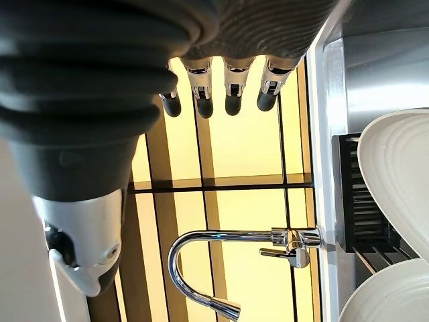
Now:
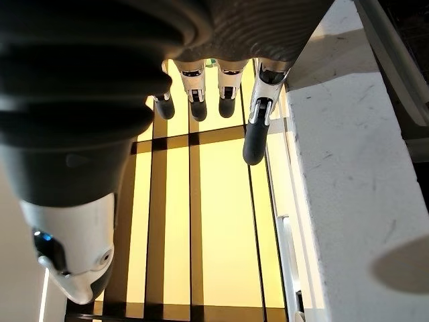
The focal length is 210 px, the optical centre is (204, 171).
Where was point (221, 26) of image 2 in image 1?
on the gripper
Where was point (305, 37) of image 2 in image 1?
on the gripper
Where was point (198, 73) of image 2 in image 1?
moved
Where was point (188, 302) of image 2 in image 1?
[198, 174]
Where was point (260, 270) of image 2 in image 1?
[279, 133]
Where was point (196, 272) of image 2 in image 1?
[204, 144]
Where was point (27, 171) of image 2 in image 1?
on the gripper
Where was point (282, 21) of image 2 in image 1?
on the gripper
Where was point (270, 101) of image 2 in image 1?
moved
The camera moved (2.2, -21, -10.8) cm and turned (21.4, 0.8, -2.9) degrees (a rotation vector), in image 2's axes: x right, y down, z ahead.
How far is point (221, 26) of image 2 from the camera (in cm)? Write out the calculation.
In image 1: it moves with the camera, so can't triangulate
Estimated depth ≈ 6.8 cm
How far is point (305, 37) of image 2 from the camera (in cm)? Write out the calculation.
In image 1: it moves with the camera, so can't triangulate
Estimated depth ≈ 7.7 cm
